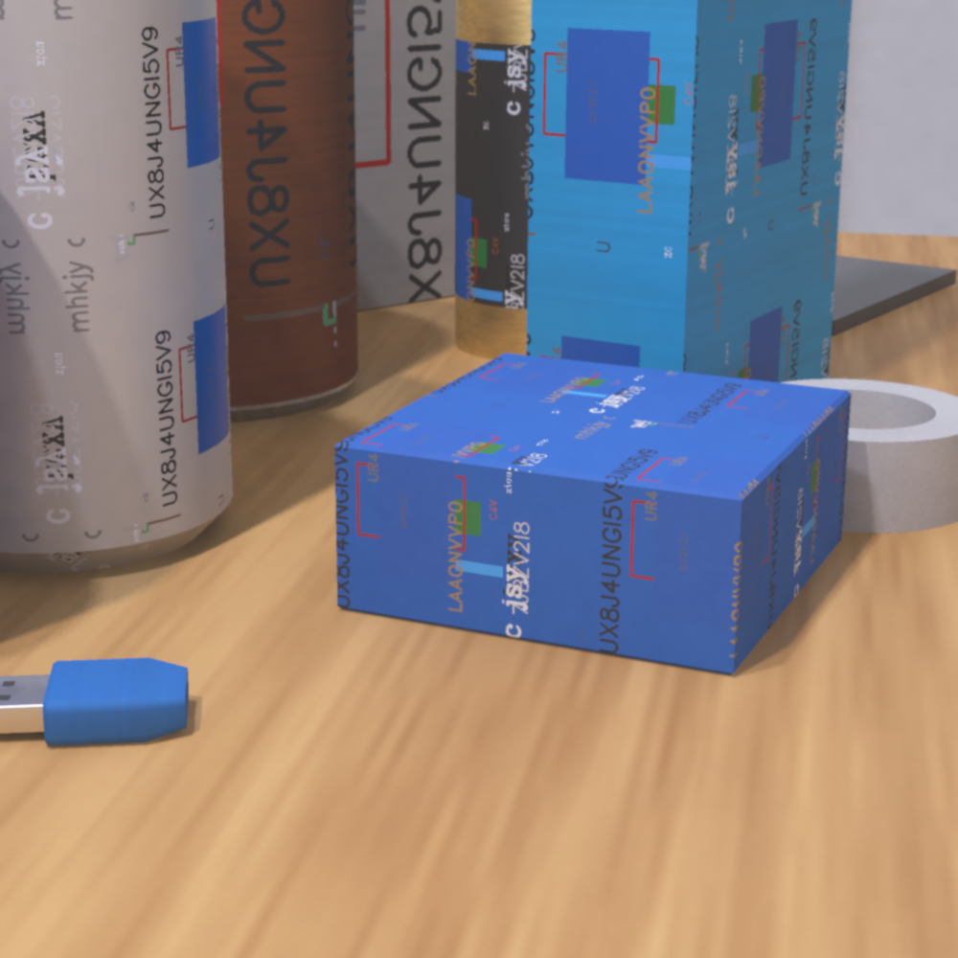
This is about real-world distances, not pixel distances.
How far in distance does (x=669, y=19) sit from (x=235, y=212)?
0.11m

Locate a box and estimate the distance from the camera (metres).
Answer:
(595, 507), 0.314 metres

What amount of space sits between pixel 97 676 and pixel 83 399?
69 millimetres

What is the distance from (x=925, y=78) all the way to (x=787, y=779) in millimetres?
1658

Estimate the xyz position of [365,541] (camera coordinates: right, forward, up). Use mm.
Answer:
(-20, 334, -11)

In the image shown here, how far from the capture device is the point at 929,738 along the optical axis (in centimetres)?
29.1

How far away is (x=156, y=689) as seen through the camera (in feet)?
0.95

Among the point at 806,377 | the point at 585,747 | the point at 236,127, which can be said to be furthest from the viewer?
the point at 806,377

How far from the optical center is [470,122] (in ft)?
1.67

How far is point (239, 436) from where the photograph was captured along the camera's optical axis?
44.8 cm

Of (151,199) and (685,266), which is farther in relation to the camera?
(685,266)

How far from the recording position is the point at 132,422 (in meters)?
0.35

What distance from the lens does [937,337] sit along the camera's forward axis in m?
0.55

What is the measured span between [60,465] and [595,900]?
0.485 ft

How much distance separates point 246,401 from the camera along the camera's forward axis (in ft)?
1.49

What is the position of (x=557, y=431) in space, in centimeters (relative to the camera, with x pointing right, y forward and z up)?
(1.4, 33.8, 0.8)

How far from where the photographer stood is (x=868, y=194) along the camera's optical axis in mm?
1888

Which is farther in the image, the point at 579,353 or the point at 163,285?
the point at 579,353
